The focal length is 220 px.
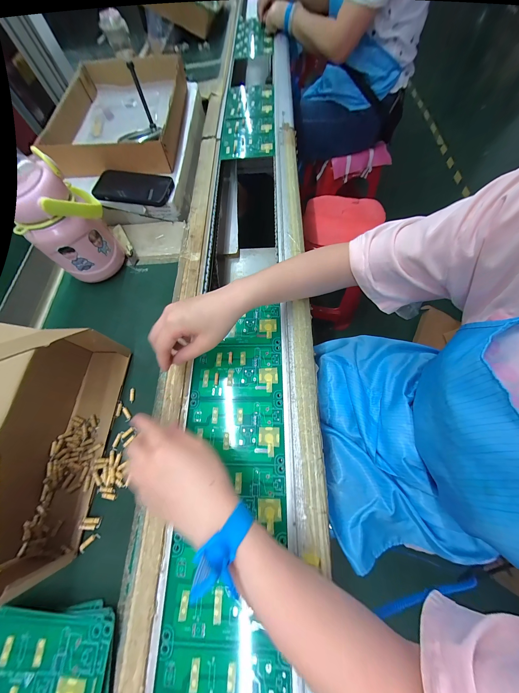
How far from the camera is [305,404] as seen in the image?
309 millimetres

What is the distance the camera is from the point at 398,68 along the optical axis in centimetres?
65.7

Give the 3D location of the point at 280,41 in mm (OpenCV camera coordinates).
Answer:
(70, -1005, 736)

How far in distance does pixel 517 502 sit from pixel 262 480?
235 mm

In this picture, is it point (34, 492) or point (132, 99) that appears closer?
point (34, 492)

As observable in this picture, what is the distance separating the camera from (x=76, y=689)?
20.7cm

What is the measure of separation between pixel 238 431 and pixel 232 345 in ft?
0.43

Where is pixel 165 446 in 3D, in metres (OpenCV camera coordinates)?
(-0.095, 0.101, 0.226)

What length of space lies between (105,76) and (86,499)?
3.016ft

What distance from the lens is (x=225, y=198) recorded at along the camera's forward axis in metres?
0.62

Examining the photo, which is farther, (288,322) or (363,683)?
(288,322)

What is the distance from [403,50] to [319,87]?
251 millimetres

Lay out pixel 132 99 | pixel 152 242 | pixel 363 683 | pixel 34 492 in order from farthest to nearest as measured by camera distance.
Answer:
pixel 132 99 > pixel 152 242 > pixel 34 492 > pixel 363 683

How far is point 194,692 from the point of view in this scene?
222mm

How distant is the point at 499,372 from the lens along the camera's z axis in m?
0.21

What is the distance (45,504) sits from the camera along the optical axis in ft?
0.91

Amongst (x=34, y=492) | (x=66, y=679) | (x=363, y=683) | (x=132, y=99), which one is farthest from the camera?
(x=132, y=99)

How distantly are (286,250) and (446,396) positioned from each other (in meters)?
0.32

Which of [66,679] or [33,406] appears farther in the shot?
[33,406]

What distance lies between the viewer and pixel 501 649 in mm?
170

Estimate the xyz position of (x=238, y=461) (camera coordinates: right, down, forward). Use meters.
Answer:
(-0.028, 0.153, 0.298)

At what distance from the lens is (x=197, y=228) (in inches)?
17.43

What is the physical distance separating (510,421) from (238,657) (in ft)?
1.14
